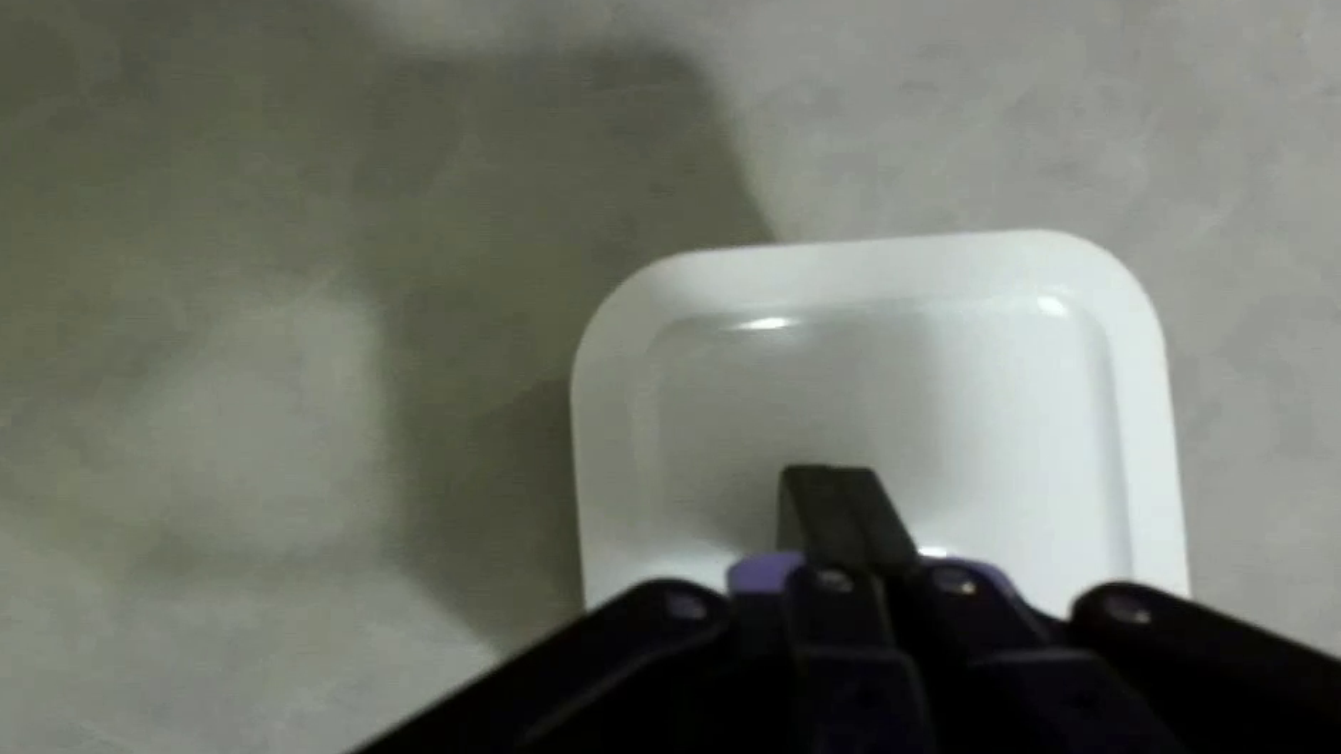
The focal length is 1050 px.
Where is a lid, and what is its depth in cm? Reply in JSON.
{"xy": [1022, 401], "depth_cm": 18.7}
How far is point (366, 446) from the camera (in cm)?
32.9
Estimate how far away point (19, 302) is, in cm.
31.6
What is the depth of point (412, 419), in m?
0.330
